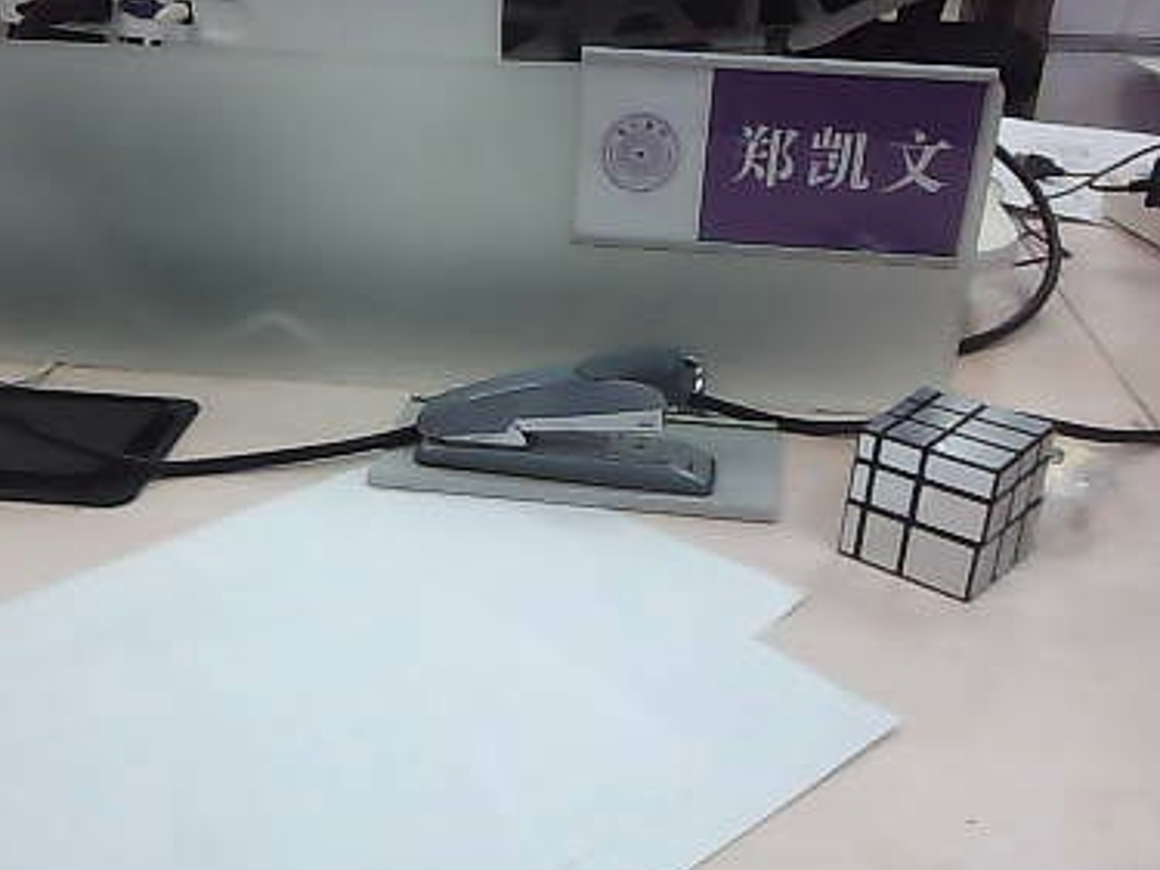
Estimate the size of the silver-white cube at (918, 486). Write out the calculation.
Actual size ≈ 7.4 cm
Edge pixels: (853, 470), (1036, 516)
Apparent size = √((1036 − 853)² + (516 − 470)²) = 189 px
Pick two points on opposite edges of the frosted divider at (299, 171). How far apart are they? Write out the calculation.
Actual size ≈ 16.1 cm
Edge pixels: (290, 376), (305, 57)
Apparent size = √((305 − 290)² + (376 − 57)²) = 319 px
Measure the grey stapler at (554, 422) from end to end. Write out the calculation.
Actual size ≈ 10.9 cm
Edge pixels: (419, 422), (663, 422)
Apparent size = 663 − 419 = 244 px
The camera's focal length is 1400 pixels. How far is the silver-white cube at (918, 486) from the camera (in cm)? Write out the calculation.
Depth = focal length × actual size ÷ apparent size = 1400 × 7.4 ÷ 189 = 54.8 cm
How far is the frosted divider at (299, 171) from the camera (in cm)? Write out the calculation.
Depth = focal length × actual size ÷ apparent size = 1400 × 16.1 ÷ 319 = 70.7 cm
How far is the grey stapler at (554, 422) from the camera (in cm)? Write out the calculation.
Depth = focal length × actual size ÷ apparent size = 1400 × 10.9 ÷ 244 = 62.5 cm
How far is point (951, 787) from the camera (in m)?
0.450
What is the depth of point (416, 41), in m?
0.769
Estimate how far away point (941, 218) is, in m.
0.645
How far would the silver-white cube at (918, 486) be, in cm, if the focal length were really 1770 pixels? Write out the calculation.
Depth = focal length × actual size ÷ apparent size = 1770 × 7.4 ÷ 189 = 69.3 cm
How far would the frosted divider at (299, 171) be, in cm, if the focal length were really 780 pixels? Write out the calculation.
Depth = focal length × actual size ÷ apparent size = 780 × 16.1 ÷ 319 = 39.4 cm
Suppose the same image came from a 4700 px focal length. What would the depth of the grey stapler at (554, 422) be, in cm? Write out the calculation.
Depth = focal length × actual size ÷ apparent size = 4700 × 10.9 ÷ 244 = 210.0 cm
